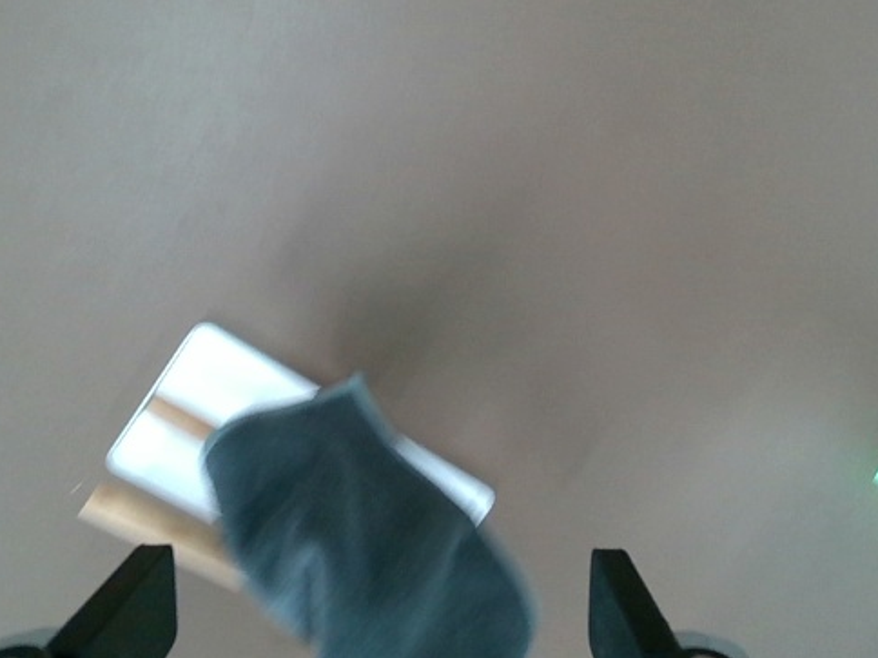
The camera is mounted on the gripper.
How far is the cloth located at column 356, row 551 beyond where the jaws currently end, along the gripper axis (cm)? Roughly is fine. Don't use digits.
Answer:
Sixteen centimetres.
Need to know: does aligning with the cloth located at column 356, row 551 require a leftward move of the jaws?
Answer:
Yes.
